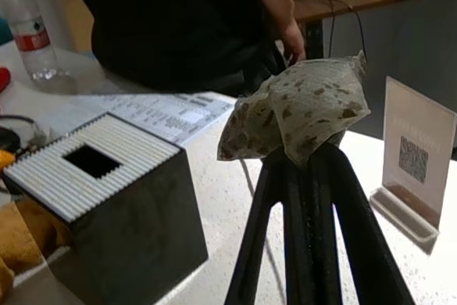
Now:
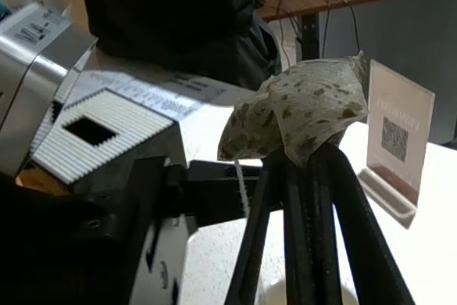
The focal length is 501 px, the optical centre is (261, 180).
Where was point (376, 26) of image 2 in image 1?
[381, 30]
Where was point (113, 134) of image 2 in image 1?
[117, 164]
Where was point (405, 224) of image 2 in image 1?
[426, 249]
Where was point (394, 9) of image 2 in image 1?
[399, 13]
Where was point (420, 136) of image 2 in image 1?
[441, 158]
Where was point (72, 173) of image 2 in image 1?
[73, 210]
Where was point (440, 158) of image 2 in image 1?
out of view
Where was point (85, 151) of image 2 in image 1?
[87, 184]
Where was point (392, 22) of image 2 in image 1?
[398, 25]
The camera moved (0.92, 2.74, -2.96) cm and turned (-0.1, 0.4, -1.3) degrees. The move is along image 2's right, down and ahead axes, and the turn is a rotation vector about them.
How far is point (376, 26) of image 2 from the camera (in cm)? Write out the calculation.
In image 1: (381, 30)
Lens distortion: small
Corrected for the turn = (381, 30) rotated by (0.1, -0.4, 1.3) degrees = (381, 32)
Parallax in y = 32 - 26 = 6 px, too small to triangulate
Depth ≈ 161.4 cm
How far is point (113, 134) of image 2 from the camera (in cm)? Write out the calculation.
In image 1: (117, 164)
Lens distortion: small
Corrected for the turn = (117, 164) rotated by (0.1, -0.4, 1.3) degrees = (114, 160)
Parallax in y = 160 - 134 = 26 px
Pixels from centre = 160 - 180 = -20 px
Depth = (focal length · move down - pixels from centre · move ahead) / parallax = (501 · 2.74 - (-20) · (-2.96)) / 26 = (1372.74 - 59.2) / 26 = 1313.54 / 26 = 50.5 cm
